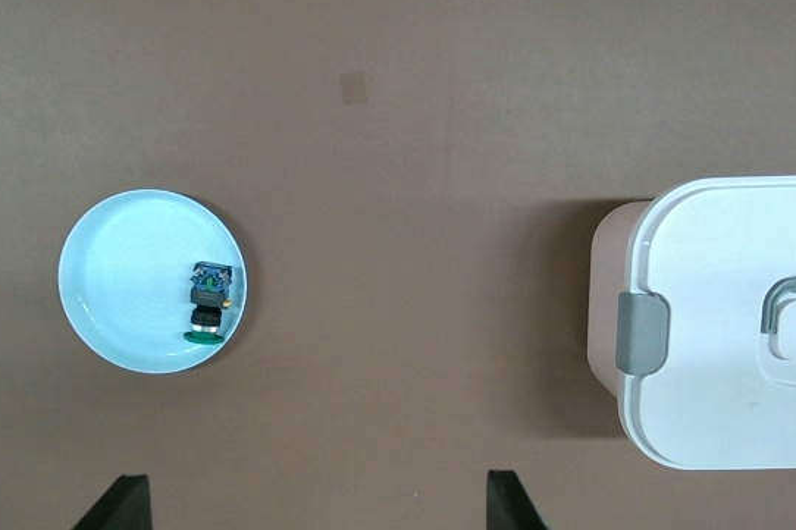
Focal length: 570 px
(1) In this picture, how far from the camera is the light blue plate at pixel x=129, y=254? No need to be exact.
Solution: 23 inches
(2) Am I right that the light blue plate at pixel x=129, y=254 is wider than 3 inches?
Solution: yes
